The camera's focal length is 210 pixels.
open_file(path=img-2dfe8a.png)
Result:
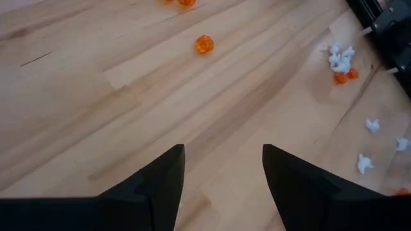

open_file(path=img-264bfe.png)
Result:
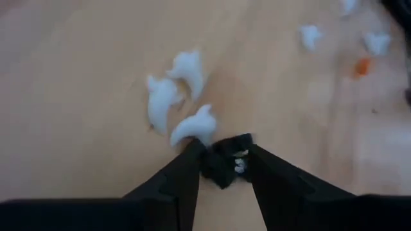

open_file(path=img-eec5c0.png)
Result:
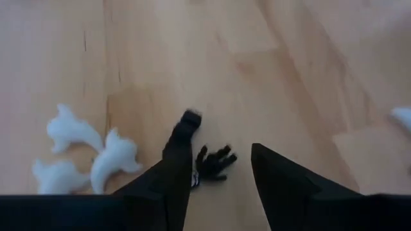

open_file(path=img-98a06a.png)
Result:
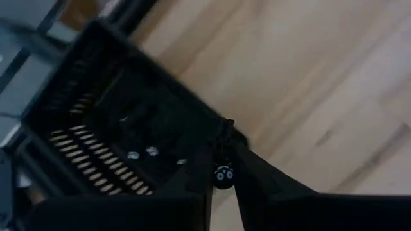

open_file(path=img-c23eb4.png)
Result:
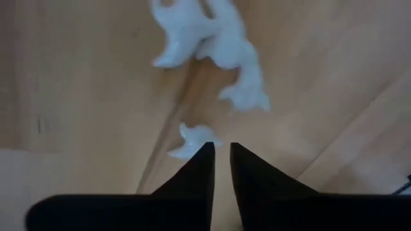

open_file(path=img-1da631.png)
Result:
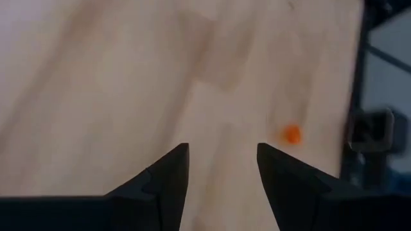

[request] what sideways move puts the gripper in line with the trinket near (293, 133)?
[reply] It's 3.5 inches to the right.
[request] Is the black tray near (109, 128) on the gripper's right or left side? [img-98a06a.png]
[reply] Confirmed: left.
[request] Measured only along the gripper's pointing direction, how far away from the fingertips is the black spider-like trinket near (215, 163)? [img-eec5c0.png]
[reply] Around 0.4 inches to go.
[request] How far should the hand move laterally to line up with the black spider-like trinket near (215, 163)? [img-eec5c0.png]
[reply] 0.2 inches to the left, approximately.
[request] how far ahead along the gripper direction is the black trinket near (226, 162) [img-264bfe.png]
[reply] Around 0.6 inches to go.
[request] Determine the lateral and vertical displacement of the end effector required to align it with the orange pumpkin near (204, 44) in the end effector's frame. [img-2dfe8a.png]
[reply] You'd go 0.6 inches to the left and 2.1 inches up.
